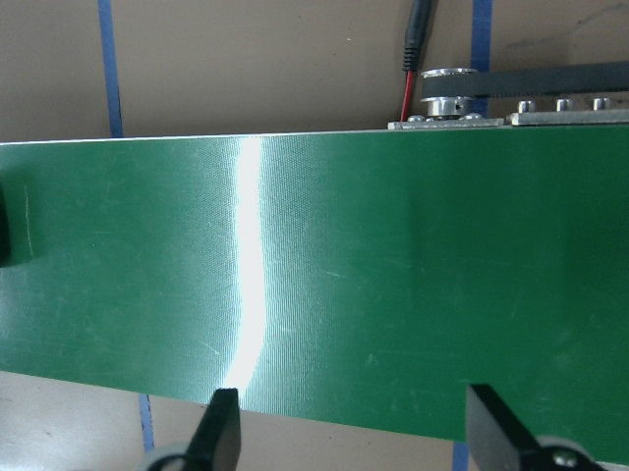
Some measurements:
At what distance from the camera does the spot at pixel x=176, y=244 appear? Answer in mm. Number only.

251

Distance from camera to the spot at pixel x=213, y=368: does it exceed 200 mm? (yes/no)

Yes

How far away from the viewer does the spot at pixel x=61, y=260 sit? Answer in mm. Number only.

274

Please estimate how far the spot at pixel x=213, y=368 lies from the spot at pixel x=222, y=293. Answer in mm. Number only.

45

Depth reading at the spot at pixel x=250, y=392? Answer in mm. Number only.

252

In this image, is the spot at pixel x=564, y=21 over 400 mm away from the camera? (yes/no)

No

